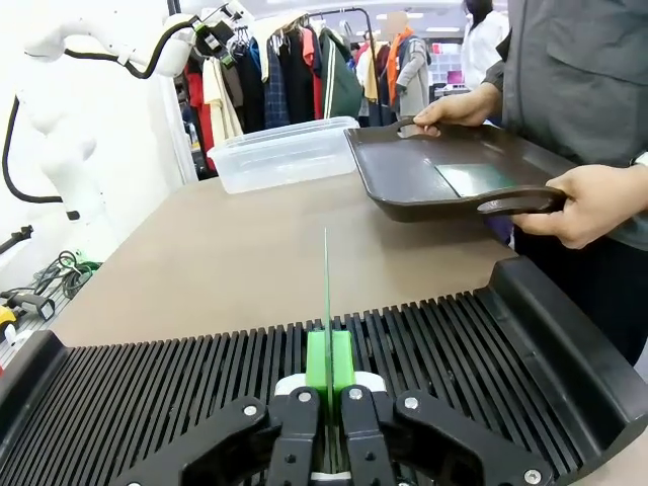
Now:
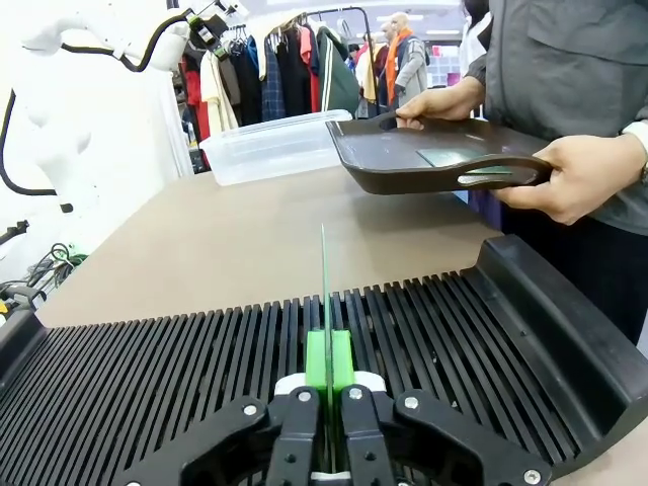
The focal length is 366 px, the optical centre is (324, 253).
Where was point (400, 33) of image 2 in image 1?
[401, 33]
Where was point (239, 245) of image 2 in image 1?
[254, 259]
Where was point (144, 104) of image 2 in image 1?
[146, 107]
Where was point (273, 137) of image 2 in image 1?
[282, 145]
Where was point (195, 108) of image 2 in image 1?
[198, 110]
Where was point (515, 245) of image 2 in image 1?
[526, 268]
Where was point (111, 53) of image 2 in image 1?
[116, 59]
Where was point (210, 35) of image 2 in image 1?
[216, 43]
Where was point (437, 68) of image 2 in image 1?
[437, 66]
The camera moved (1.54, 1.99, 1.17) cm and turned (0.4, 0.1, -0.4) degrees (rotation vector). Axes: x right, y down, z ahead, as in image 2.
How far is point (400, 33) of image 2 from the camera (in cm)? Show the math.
In image 1: (401, 33)
Lens distortion: too large to triangulate
Depth by eye: about 278.3 cm
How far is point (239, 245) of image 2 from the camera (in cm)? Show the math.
In image 1: (254, 259)
Lens distortion: small
With the camera's turn undone = (254, 259) rotated by (-0.4, -0.1, 0.4) degrees = (253, 261)
Shift in y = 261 - 245 = 16 px
Pixels from centre = 261 - 253 = 8 px
Depth = (focal length * move down - pixels from centre * move ahead) / shift = (366 * 1.99 - 8 * 1.17) / 16 = (728.34 - 9.36) / 16 = 718.98 / 16 = 44.9 cm
